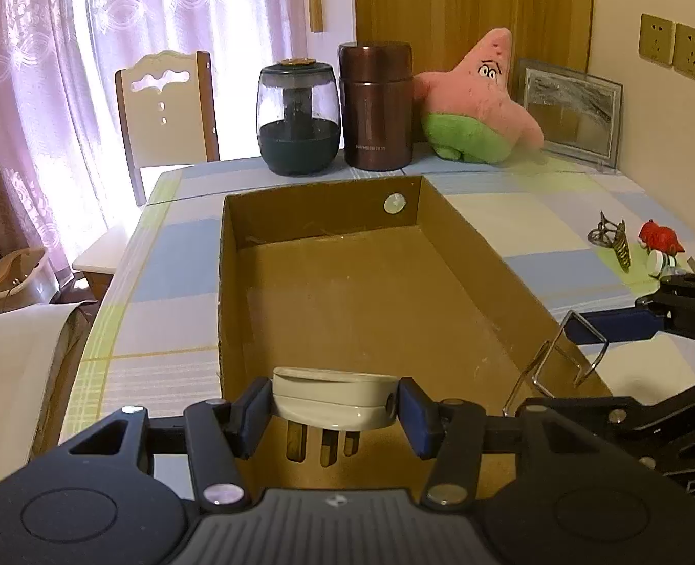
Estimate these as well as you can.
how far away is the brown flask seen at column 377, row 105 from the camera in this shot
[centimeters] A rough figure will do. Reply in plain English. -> Depth: 51 cm.
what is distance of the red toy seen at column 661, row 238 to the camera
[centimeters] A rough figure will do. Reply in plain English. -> Looks like 36 cm.
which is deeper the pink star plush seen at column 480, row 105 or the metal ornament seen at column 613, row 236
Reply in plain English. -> The pink star plush lies farther out.
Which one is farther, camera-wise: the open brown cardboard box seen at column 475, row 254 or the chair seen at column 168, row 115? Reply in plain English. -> The chair, it's more distant.
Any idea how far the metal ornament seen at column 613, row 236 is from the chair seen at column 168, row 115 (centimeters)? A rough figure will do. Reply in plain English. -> Around 121 cm, point to point.
